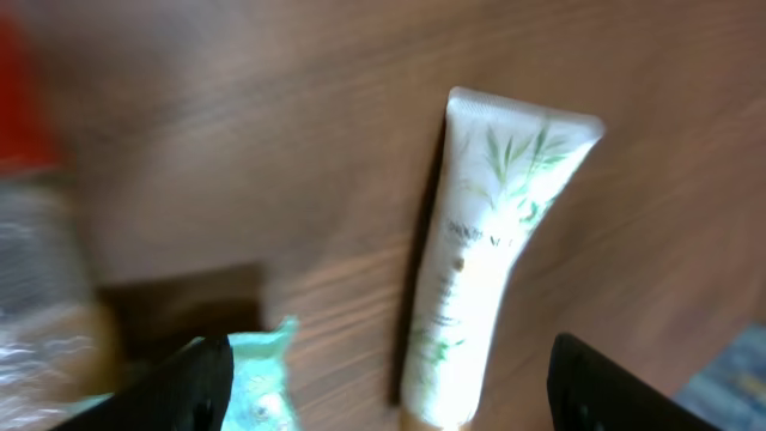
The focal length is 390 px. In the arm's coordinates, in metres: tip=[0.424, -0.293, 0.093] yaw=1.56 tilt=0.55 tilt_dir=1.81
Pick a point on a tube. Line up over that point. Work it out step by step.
Tube: at (517, 144)
Where the gripper would land: (271, 230)
Gap right in the image ≈ 0.114 m
Gap up in the image ≈ 0.035 m
Image right, in the arm's axes = (cos(yaw), sin(yaw)) = (cos(1.56), sin(1.56)) = (0.011, 1.000)
Image up, in the arm's axes = (-sin(yaw), cos(yaw)) = (-1.000, 0.011)
Move = gap right × image right + gap up × image up = 0.114 × (0.011, 1.000) + 0.035 × (-1.000, 0.011) = (-0.034, 0.114) m
New position = tip + move = (0.424, -0.293) + (-0.034, 0.114) = (0.390, -0.179) m
Length of the move = √((-0.034)² + 0.114²) = 0.119 m
Already lined up (within 0.02 m)? 0.119 ≥ 0.02, so no
